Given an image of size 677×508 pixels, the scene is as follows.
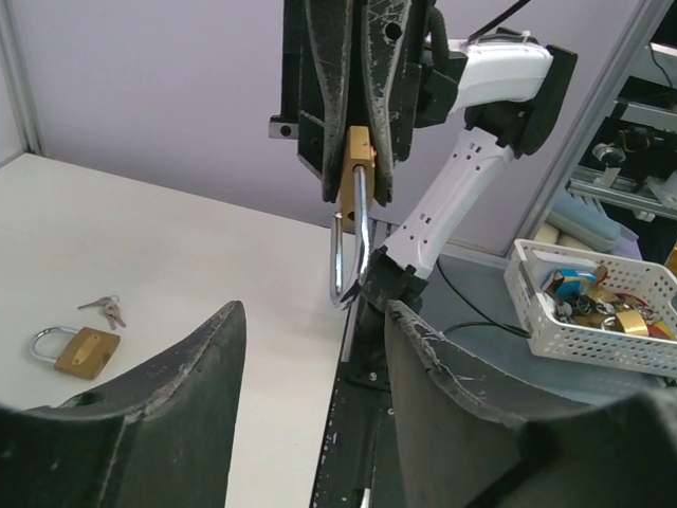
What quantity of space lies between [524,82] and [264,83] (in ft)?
1.56

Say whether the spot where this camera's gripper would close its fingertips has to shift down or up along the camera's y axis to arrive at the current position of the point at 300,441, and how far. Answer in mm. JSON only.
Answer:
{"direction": "down", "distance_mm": 205}

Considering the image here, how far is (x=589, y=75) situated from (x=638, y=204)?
65.8cm

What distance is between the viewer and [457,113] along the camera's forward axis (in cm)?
78.5

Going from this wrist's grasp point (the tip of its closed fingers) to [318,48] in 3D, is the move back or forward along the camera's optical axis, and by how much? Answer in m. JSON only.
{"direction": "forward", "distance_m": 0.045}

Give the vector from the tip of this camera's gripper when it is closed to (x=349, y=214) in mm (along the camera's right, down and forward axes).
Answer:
(12, -34, 31)

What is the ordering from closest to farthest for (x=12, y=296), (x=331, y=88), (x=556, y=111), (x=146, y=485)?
(x=146, y=485) → (x=331, y=88) → (x=556, y=111) → (x=12, y=296)

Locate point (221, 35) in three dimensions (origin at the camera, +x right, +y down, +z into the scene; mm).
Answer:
(-199, -372, 763)

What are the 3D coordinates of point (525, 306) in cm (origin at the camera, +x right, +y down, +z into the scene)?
(30.3, 8.5, 75.0)

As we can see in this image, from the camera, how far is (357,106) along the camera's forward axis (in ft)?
0.62

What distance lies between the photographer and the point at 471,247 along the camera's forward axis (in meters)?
0.91

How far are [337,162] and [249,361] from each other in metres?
0.48

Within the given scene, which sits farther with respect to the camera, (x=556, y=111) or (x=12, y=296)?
(x=12, y=296)

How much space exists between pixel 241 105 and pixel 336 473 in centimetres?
63.7

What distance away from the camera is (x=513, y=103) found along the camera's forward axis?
0.52 metres

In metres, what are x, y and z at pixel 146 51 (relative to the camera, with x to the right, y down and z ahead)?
(-0.344, -0.362, 0.795)

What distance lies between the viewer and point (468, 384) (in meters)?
0.08

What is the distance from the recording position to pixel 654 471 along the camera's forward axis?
3.4 cm

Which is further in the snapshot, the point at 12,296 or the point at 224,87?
the point at 224,87

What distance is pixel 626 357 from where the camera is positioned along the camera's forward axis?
711mm

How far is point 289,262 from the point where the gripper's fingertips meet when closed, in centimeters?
64.0

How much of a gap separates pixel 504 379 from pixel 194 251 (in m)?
0.73

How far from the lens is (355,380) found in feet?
2.02

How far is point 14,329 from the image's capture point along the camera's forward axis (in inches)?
22.53

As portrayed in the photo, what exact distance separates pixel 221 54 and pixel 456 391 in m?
0.83

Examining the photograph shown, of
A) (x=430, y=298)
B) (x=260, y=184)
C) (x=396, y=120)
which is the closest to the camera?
(x=396, y=120)

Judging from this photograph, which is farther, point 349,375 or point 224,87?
point 224,87
